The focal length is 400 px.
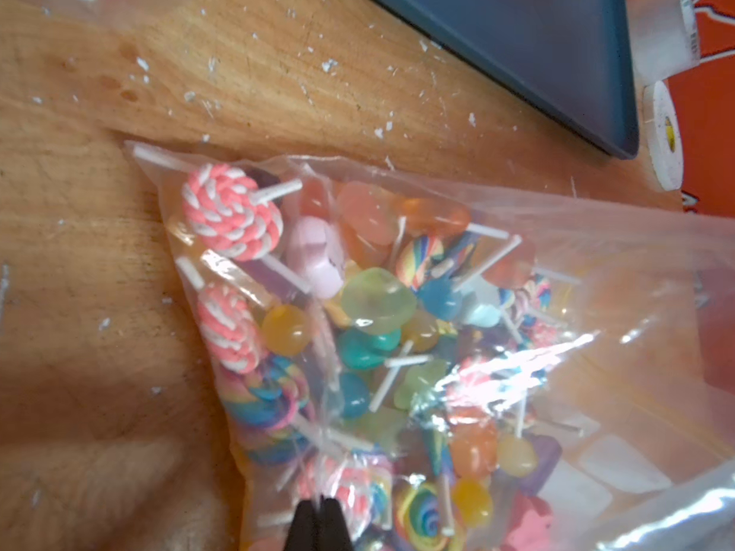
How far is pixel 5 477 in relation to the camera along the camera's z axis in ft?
0.242

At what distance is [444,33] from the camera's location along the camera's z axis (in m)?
0.204

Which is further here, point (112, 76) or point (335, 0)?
point (335, 0)

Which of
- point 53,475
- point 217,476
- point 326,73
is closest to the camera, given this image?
point 53,475

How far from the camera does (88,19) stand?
0.316ft

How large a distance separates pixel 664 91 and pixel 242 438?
63.5 cm

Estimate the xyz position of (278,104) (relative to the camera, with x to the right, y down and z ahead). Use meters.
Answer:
(-0.032, -0.055, 0.138)

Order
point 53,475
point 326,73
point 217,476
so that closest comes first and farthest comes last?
point 53,475
point 217,476
point 326,73

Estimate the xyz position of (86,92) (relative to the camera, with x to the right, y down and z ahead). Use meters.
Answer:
(-0.071, -0.044, 0.094)

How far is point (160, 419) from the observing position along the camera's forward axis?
98mm

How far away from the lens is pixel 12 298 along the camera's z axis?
79mm

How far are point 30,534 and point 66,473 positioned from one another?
0.012 m

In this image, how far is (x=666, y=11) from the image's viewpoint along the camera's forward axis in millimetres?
460

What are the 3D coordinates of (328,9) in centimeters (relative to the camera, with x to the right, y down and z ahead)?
(-1.7, -9.8, 16.1)

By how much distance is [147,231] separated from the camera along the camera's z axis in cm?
10.1

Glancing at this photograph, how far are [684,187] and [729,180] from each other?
4.7 cm

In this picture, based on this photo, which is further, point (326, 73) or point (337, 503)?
point (326, 73)

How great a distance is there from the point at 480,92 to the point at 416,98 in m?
0.061

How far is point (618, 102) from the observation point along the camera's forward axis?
410 millimetres

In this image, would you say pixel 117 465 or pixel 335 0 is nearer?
pixel 117 465

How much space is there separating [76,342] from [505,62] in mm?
259

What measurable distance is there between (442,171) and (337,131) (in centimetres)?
6.7

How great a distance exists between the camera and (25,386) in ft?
0.257
